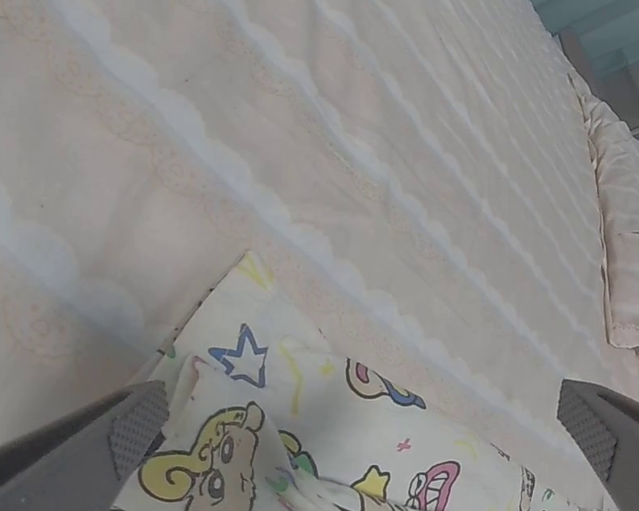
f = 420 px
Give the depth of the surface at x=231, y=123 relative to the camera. 186 mm
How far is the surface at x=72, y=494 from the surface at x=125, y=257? 93 mm
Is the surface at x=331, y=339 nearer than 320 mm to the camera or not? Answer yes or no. yes
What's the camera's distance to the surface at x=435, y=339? 259 mm
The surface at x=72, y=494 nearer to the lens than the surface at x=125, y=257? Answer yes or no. yes
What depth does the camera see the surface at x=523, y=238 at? 399 mm
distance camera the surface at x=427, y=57 342 mm
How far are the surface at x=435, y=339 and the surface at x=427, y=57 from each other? 248 mm
